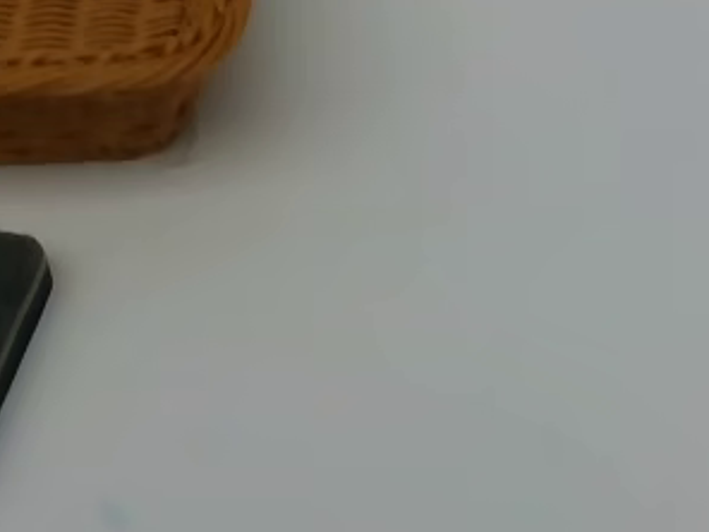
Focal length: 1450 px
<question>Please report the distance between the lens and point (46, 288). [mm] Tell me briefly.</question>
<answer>505 mm.</answer>
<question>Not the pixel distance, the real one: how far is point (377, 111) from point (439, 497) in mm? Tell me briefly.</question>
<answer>Around 185 mm.</answer>
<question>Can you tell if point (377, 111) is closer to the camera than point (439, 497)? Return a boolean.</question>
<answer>False</answer>
